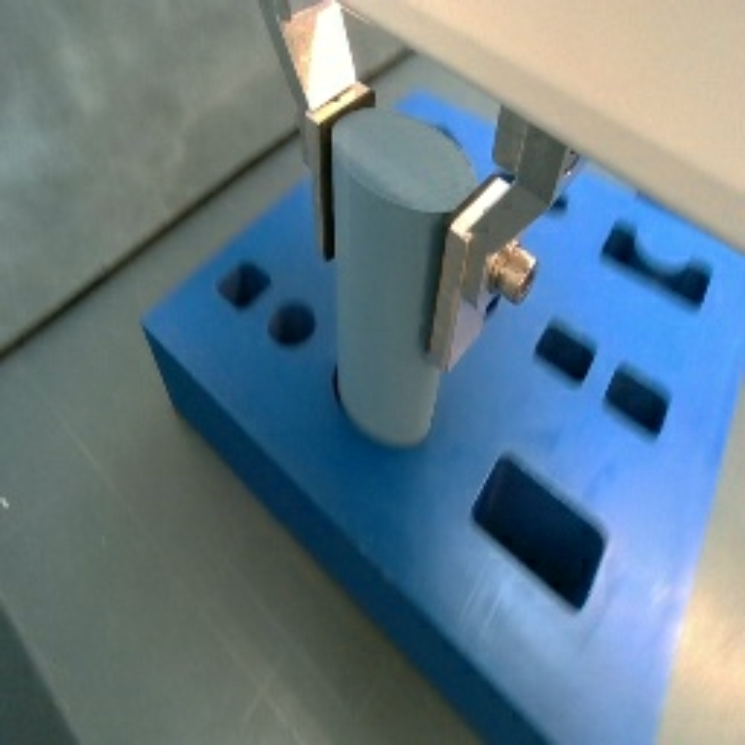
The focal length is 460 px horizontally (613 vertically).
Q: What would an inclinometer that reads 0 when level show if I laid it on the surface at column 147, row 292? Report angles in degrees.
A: 0
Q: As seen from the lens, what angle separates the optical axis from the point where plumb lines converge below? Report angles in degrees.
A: 41
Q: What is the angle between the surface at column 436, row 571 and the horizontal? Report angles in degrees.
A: 0
